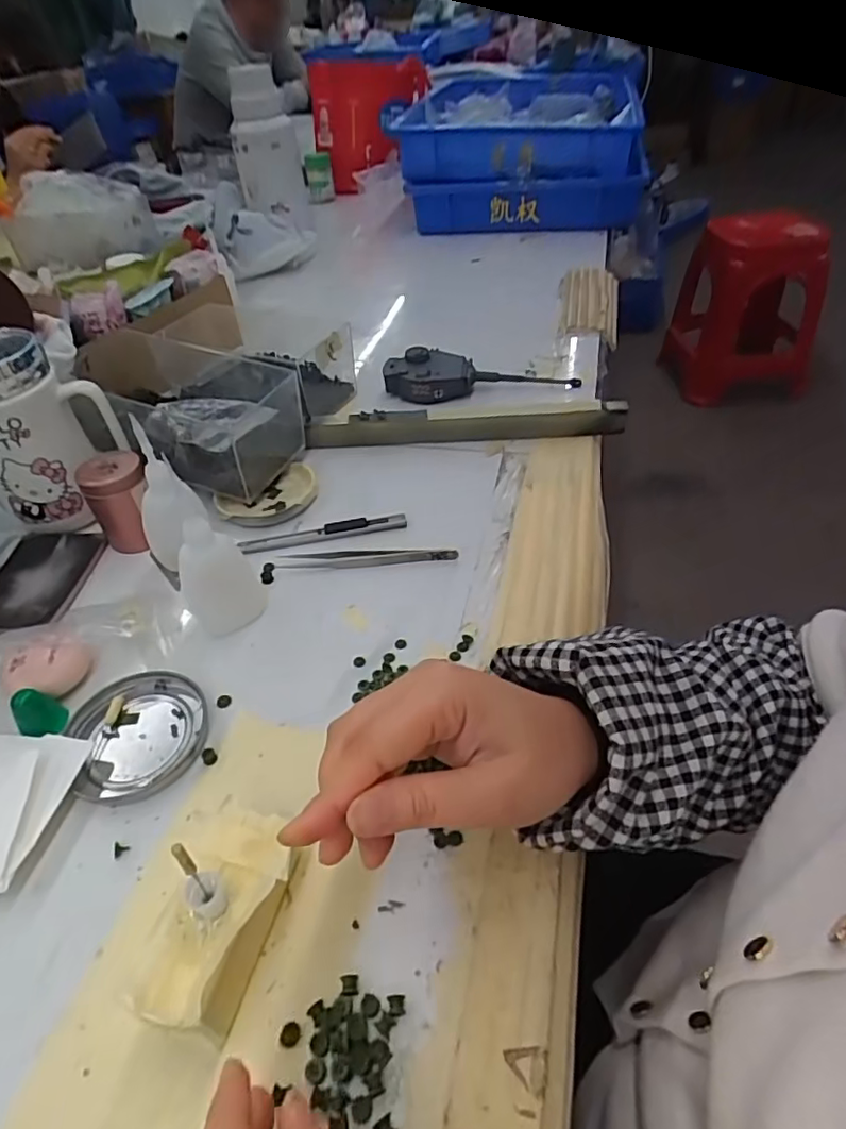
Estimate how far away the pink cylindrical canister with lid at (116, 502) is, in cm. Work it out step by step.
Opposite edges: (116, 451), (121, 553)
Physical span across the view ≈ 7.6 cm
Span in pixels = sqrt((121 - 116)^2 + (553 - 451)^2) = 102 px
Focal length ≈ 620 px
Distance from the camera = focal length * physical span / span in pixels = 620 * 7.6 / 102 = 46.2 cm
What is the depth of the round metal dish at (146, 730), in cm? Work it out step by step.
Opposite edges: (66, 734), (207, 734)
Physical span across the view ≈ 7.9 cm
Span in pixels = 207 - 66 = 141 px
Distance from the camera = focal length * physical span / span in pixels = 620 * 7.9 / 141 = 34.7 cm
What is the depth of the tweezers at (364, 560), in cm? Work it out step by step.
Opposite edges: (272, 563), (459, 554)
Physical span across the view ≈ 13.2 cm
Span in pixels = sqrt((459 - 272)^2 + (563 - 554)^2) = 187 px
Distance from the camera = focal length * physical span / span in pixels = 620 * 13.2 / 187 = 43.8 cm
